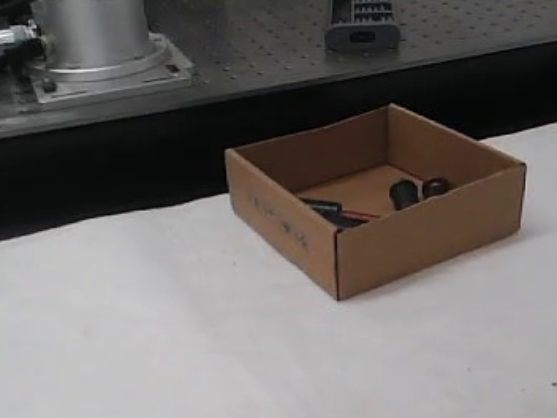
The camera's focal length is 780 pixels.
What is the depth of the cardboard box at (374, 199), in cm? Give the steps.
Real size ≈ 18.2 cm
Endpoints: (257, 232), (519, 160)
Size in pixels = √((519 − 257)² + (232 − 160)²) = 272 px
Depth = focal length × real size / size in pixels = 780 × 18.2 / 272 = 52.2 cm
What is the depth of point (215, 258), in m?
0.529
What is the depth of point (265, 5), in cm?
87.8
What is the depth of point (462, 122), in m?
0.726
